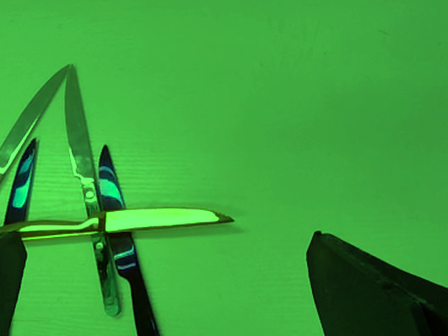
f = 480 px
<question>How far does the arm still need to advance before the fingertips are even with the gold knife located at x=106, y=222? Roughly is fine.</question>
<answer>0.15 m</answer>
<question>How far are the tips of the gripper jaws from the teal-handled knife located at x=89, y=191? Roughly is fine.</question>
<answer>0.27 m</answer>
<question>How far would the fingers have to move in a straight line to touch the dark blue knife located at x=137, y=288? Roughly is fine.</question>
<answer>0.25 m</answer>
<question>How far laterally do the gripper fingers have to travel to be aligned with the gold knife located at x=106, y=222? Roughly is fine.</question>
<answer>0.05 m to the left</answer>
